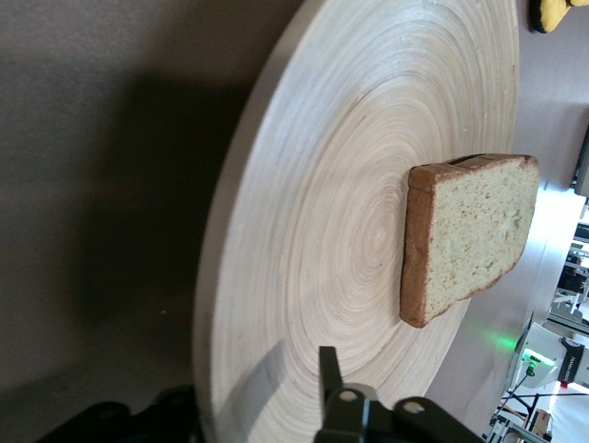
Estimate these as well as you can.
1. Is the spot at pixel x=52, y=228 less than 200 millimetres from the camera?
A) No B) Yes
B) Yes
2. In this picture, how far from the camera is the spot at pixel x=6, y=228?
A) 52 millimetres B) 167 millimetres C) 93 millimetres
C) 93 millimetres
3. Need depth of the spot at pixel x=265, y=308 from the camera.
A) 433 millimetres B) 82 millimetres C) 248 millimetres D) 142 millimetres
D) 142 millimetres
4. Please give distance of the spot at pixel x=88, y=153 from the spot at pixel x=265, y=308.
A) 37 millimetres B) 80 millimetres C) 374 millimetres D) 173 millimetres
B) 80 millimetres
